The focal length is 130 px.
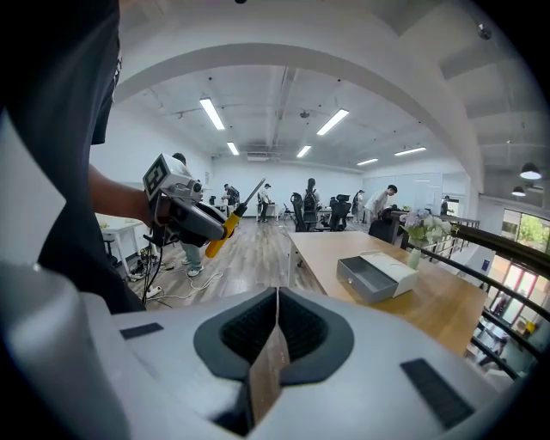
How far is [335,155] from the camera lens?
528.6cm

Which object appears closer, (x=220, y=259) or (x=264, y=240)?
(x=220, y=259)

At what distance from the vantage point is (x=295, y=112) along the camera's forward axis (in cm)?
283.7

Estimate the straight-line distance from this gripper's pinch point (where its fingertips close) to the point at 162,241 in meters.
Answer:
0.23

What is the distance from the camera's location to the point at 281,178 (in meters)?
5.50

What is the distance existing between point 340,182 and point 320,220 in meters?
3.36

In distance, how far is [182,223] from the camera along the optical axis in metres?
0.18

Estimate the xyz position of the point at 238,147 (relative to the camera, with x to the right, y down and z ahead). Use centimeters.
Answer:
(-165.9, -316.9, 493.4)

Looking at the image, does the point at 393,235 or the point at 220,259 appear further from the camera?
the point at 220,259

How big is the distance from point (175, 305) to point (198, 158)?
185.71 inches

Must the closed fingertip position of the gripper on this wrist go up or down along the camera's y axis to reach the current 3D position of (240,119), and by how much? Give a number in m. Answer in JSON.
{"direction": "up", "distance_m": 2.985}

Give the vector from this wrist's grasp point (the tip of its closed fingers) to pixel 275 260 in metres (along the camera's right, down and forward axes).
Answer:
(-0.033, 0.617, 2.096)

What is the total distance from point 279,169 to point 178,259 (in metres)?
4.95

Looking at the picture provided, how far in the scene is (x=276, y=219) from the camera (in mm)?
5585

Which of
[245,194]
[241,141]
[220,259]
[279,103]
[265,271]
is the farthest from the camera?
[245,194]

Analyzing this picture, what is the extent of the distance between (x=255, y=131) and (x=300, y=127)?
1.47 meters

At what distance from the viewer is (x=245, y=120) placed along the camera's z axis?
3.15m

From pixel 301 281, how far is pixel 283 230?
248.8 cm

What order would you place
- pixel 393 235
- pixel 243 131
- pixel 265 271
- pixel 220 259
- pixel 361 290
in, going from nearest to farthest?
pixel 361 290
pixel 393 235
pixel 265 271
pixel 220 259
pixel 243 131

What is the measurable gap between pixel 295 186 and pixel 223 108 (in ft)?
12.86

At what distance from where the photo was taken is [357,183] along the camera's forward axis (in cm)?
559.4

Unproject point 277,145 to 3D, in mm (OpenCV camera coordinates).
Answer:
(-25, -3170, 4923)

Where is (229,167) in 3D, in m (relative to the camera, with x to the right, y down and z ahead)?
(-2.125, -2.451, 5.334)

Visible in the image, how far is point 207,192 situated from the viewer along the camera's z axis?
512.5cm

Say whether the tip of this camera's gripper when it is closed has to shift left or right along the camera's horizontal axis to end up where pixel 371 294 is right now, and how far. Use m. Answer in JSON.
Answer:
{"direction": "right", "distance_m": 0.302}

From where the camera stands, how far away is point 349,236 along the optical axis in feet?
3.52

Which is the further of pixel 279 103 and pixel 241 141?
pixel 241 141
